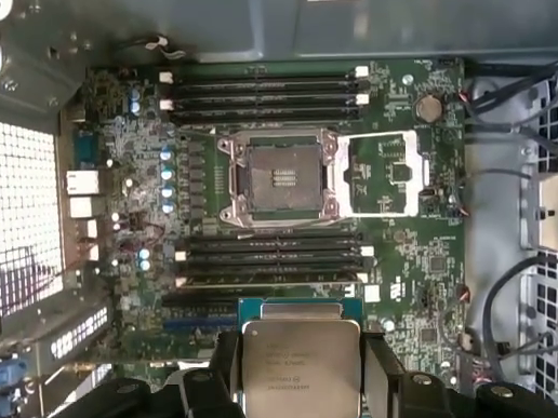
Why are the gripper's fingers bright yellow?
They aren't yellow; they're black.
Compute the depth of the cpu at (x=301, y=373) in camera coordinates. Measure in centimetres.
15.4
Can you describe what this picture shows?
A black gripper holds a computer processor above a motherboard with an open socket inside a metal computer case.
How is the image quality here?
The picture is a bit soft and grainy, with bright light on the left side.
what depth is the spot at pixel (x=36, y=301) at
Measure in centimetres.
26.8
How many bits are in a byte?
Eight bits
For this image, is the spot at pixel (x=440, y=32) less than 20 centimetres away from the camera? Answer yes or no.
no
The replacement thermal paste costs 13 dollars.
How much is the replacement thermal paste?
13 dollars
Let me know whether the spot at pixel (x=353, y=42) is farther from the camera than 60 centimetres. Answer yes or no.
no
